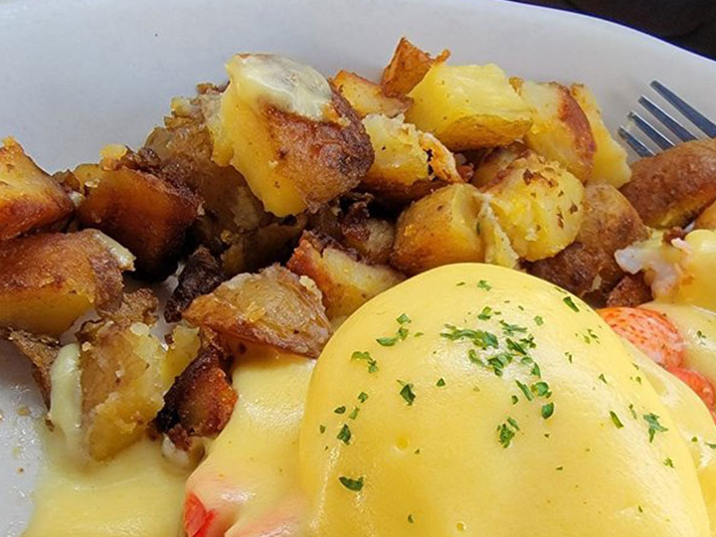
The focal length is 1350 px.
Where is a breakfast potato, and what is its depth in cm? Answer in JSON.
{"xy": [120, 378], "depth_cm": 22.3}
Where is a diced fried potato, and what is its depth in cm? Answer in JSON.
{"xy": [287, 133], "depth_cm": 22.8}
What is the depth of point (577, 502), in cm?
19.8
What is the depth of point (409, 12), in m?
0.288
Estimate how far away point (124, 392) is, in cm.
22.3
